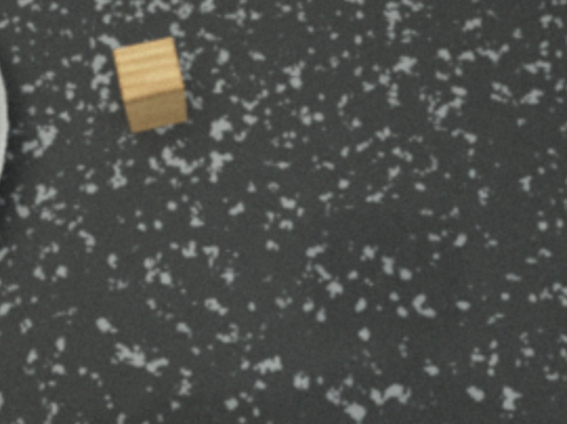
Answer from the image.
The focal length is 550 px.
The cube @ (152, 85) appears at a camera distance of 0.271 m.
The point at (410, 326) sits 0.266 m from the camera.
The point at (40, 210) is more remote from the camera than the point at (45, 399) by 0.040 m.
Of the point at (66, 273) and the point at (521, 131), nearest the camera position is the point at (66, 273).
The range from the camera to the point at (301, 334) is 0.258 m.
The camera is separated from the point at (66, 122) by 0.292 m.
